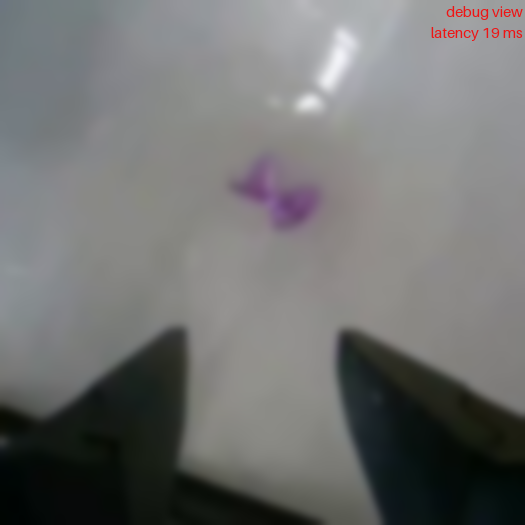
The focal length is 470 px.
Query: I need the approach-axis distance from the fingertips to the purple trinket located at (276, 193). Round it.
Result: 0.11 metres
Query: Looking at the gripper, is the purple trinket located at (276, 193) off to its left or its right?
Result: right
